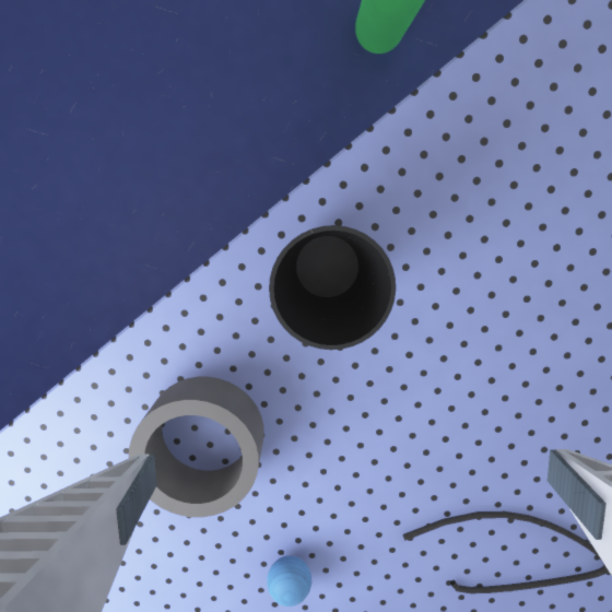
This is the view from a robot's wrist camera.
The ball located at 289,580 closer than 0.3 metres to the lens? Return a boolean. false
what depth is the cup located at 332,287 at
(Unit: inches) 15.7 inches
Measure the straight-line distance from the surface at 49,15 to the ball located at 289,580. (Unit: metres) 1.026 metres
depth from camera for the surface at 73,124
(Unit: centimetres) 96.9 centimetres
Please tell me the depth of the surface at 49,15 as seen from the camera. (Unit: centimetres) 92.6 centimetres
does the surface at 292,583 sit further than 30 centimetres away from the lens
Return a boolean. true
